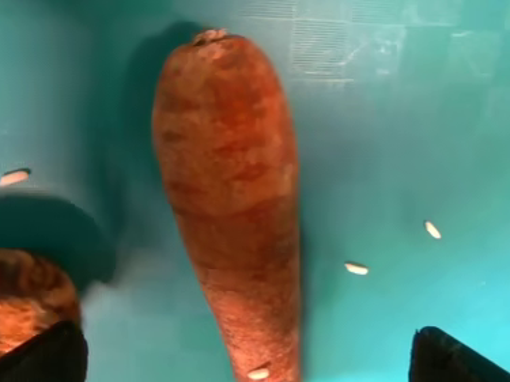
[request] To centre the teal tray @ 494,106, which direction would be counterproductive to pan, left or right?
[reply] left
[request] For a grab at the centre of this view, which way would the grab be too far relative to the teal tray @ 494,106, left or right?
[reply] left
